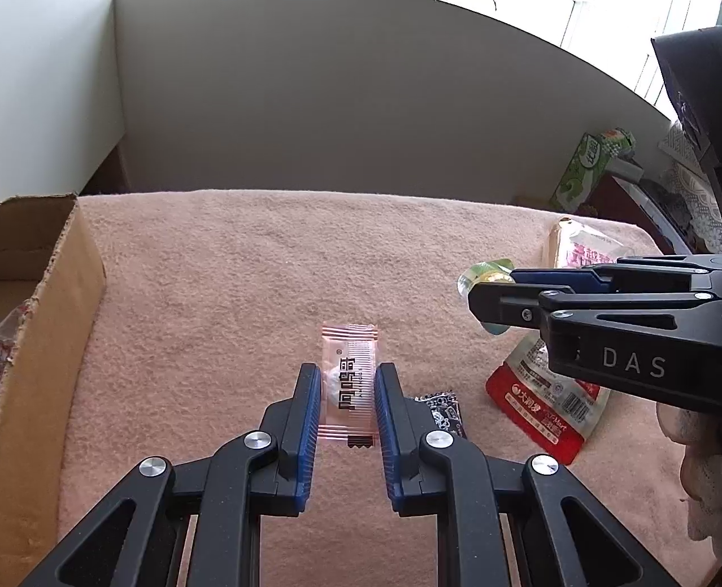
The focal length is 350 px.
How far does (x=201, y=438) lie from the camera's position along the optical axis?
0.457 feet

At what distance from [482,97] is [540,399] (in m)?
0.688

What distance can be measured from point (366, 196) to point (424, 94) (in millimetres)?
489

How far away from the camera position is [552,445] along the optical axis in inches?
6.54

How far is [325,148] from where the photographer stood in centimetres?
68.8

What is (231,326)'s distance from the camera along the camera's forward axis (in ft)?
0.597

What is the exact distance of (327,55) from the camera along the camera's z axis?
533mm

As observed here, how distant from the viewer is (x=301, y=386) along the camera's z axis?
10.2 cm

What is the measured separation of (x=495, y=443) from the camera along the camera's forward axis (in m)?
0.165

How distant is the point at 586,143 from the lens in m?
0.722

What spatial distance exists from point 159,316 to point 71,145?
1.500ft

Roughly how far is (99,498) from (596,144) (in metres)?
1.051

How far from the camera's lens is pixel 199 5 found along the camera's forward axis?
40.3 centimetres

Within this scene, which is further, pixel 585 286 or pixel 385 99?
pixel 385 99

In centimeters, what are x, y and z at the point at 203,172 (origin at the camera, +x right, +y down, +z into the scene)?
(-34.3, -26.5, 67.1)

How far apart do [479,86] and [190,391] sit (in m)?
0.756

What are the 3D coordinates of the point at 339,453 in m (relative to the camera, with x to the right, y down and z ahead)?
(-0.010, 0.074, 0.150)

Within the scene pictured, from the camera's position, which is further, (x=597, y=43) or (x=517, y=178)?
(x=597, y=43)

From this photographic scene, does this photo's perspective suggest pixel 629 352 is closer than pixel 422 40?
Yes

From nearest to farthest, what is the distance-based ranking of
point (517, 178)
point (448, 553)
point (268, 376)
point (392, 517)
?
point (448, 553), point (392, 517), point (268, 376), point (517, 178)

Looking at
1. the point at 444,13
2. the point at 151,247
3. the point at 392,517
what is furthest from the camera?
the point at 444,13

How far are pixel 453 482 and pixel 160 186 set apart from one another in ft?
2.700

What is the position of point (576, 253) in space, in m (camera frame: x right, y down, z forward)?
(0.172, -0.031, 0.238)
